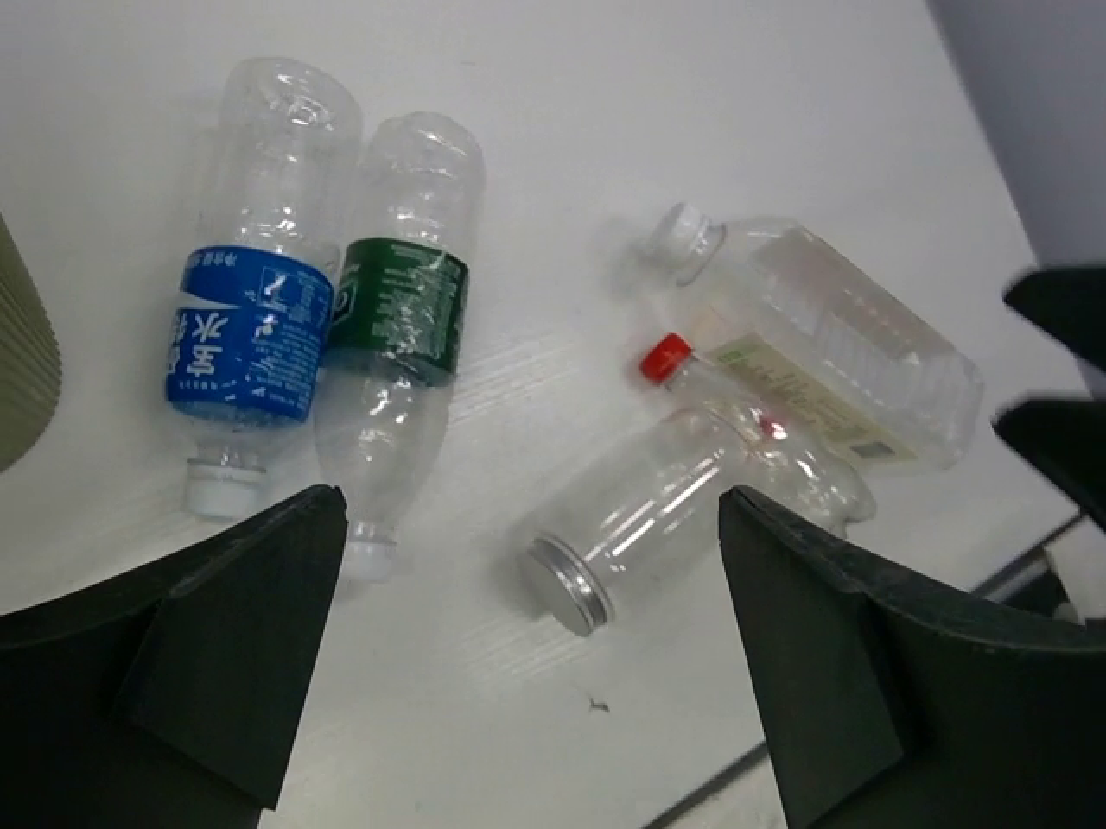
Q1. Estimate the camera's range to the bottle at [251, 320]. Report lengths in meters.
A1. About 0.280 metres.

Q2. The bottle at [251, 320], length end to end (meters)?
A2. About 0.212 metres.

